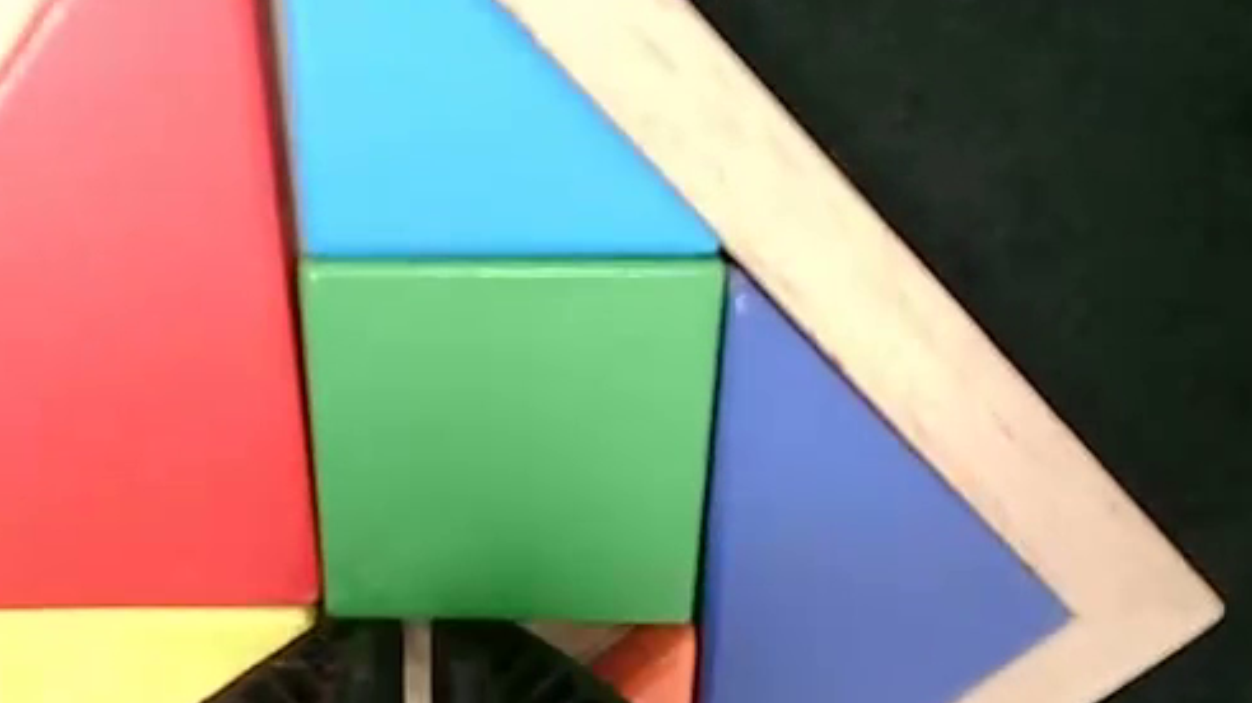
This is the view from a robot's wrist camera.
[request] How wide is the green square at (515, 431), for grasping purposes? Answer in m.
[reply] 0.040 m
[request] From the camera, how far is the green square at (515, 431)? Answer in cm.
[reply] 11.8 cm
